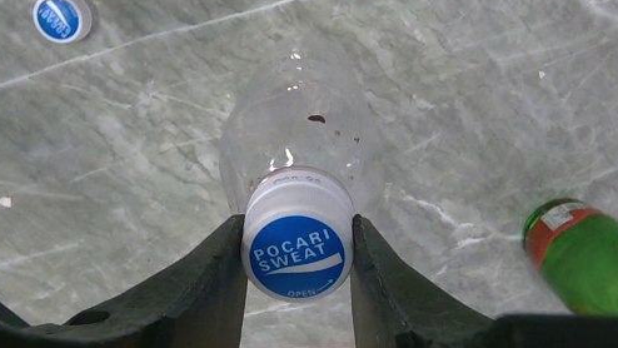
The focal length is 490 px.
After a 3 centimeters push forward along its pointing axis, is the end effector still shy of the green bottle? yes
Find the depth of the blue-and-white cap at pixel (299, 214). The blue-and-white cap at pixel (299, 214) lies at roughly 12.1 centimeters from the camera.
